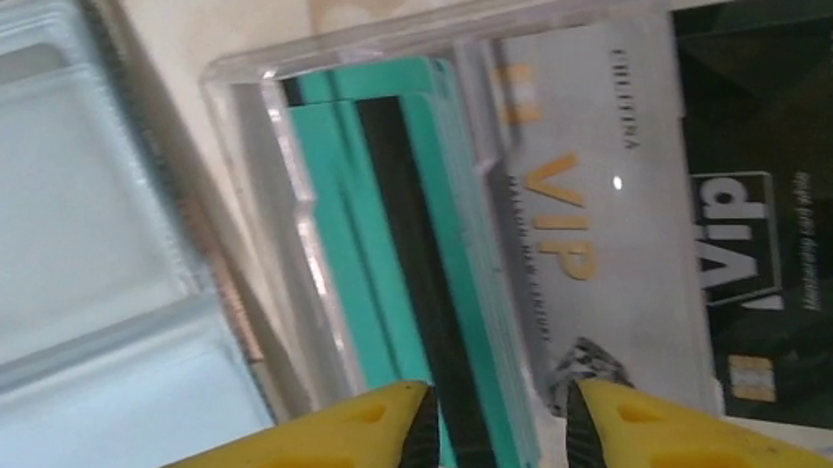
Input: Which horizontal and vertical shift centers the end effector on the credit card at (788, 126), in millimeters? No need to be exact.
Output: right: 52 millimetres, up: 29 millimetres
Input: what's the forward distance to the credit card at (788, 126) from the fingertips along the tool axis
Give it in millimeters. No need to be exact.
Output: 39 millimetres
